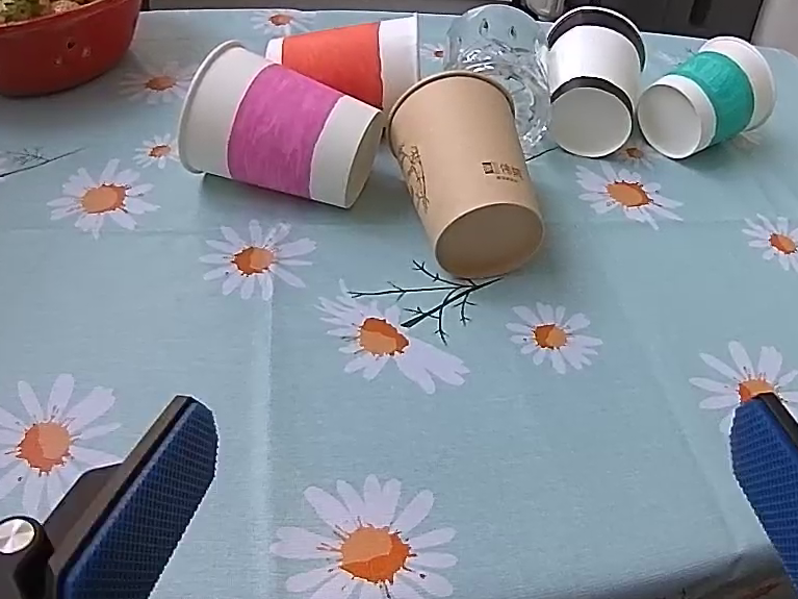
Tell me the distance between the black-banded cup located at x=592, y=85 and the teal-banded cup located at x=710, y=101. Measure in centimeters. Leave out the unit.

8.7

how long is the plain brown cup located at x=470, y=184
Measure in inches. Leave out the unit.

4.2

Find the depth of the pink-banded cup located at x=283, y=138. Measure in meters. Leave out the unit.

0.301

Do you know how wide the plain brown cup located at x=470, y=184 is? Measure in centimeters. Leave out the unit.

5.7

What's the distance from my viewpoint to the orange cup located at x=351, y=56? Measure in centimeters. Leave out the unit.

35.7

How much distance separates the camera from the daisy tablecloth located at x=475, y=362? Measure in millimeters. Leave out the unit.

271

